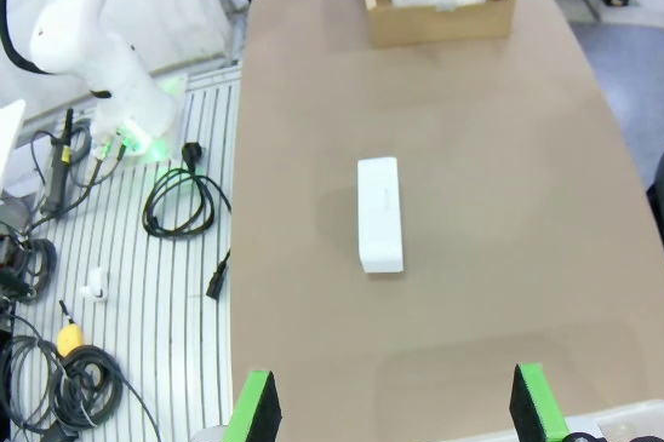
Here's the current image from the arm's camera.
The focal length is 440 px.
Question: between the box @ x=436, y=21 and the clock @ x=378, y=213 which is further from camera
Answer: The box

